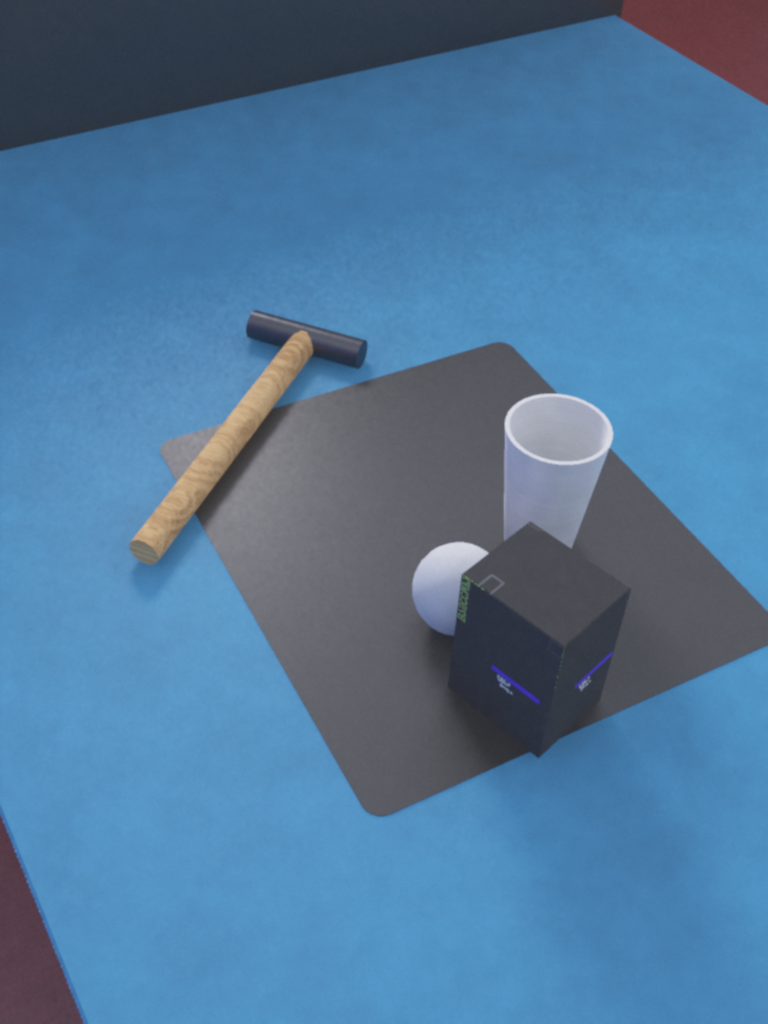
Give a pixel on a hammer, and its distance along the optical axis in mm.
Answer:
[244,421], 972 mm

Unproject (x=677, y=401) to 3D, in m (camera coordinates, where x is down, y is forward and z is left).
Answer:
(-0.099, 1.049, -0.263)

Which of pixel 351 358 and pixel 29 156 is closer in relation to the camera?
pixel 351 358

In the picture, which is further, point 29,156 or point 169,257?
point 29,156

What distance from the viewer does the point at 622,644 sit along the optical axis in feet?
2.782

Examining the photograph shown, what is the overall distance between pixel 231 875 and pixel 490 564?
24.8 cm

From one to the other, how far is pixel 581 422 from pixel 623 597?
18.7 centimetres

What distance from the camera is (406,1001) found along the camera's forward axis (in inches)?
26.01

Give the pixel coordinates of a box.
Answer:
[535, 636]

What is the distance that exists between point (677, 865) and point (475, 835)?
0.413 ft

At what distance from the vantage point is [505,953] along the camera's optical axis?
2.239ft

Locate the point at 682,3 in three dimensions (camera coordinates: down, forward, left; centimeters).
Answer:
(-168.5, 387.9, -98.9)

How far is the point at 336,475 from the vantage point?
3.160ft

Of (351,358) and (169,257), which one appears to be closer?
(351,358)

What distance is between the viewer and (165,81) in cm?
137.0

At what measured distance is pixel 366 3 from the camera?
1.441 m

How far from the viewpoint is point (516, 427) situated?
866 mm

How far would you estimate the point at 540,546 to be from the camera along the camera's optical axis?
750 mm

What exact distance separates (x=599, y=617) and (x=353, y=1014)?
0.269 metres
